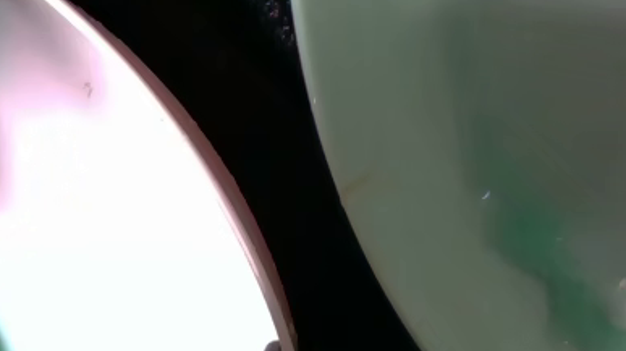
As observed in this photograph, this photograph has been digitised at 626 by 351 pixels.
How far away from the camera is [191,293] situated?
101 mm

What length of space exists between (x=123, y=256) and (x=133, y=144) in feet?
0.077

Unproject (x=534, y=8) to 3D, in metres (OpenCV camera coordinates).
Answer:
(0.028, -0.021, 0.069)

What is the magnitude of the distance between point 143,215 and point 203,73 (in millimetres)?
30

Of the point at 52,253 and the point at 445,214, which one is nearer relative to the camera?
the point at 445,214

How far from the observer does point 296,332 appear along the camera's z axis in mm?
96

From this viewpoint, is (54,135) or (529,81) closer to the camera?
(529,81)

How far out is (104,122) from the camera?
0.098 m

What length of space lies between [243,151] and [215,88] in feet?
0.040

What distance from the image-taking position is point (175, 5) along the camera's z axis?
0.091 m

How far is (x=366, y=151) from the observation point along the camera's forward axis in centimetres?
8.2

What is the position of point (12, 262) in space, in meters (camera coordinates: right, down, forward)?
(-0.066, 0.019, 0.112)

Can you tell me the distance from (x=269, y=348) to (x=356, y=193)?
3.0 centimetres

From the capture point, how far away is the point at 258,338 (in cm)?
9.9

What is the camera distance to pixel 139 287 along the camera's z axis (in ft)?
0.343

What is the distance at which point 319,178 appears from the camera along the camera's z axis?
0.304ft

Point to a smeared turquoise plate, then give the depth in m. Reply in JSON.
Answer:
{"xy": [505, 94], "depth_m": 0.074}
